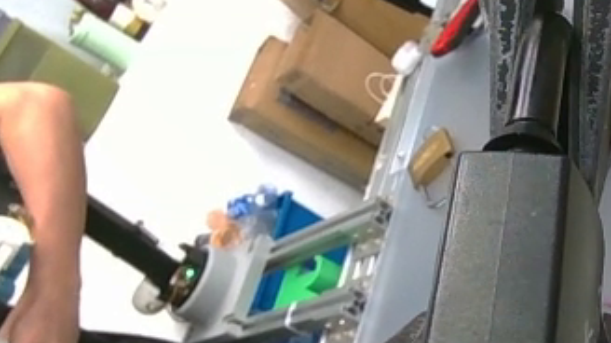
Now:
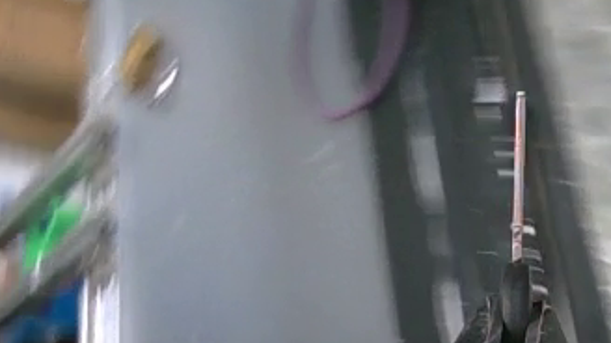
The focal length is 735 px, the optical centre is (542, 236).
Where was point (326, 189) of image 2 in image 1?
out of view
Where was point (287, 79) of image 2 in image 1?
hidden
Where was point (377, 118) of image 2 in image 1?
out of view
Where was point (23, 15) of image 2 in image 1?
[333, 44]
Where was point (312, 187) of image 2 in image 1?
out of view
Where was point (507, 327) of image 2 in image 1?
on the gripper
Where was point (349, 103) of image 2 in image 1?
out of view
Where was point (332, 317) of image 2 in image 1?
out of view
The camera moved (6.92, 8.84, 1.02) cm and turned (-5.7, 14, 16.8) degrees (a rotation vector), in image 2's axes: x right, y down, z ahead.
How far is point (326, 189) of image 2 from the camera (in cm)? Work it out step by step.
In image 1: out of view, so can't triangulate
Depth: about 55.7 cm
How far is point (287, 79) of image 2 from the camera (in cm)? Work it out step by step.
In image 1: hidden, so can't triangulate
Depth: about 61.9 cm
